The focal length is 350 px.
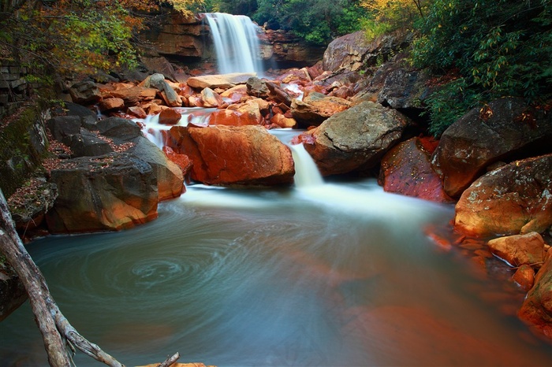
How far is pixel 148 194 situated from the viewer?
6402mm

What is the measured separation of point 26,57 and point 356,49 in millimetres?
14456

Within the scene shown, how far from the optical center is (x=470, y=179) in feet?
21.9

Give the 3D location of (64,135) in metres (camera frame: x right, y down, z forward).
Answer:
(-4.30, -0.97, 7.07)

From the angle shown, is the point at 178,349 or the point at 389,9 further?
the point at 389,9

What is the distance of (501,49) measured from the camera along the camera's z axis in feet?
21.2

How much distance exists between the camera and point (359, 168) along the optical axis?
900 cm

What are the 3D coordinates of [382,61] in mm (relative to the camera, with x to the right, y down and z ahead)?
(4283, -4884, 13945)

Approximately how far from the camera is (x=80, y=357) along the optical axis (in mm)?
3180

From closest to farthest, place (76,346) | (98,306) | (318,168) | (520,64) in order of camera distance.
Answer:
(76,346) < (98,306) < (520,64) < (318,168)

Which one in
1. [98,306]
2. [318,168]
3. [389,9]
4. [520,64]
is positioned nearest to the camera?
[98,306]

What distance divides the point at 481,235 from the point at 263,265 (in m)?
3.49

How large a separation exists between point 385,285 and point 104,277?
12.1 feet

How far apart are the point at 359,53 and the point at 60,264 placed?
16.0 meters

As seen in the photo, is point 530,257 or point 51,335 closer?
point 51,335

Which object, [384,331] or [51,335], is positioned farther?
[384,331]

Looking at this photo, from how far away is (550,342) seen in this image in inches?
131

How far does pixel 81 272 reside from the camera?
4.76m

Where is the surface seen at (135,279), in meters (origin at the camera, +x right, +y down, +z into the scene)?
(-1.86, 1.27, 4.59)

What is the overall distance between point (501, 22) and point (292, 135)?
18.1 feet

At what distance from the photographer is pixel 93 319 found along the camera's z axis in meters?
3.77

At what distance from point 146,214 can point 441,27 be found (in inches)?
300

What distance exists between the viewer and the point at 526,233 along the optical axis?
16.5 feet
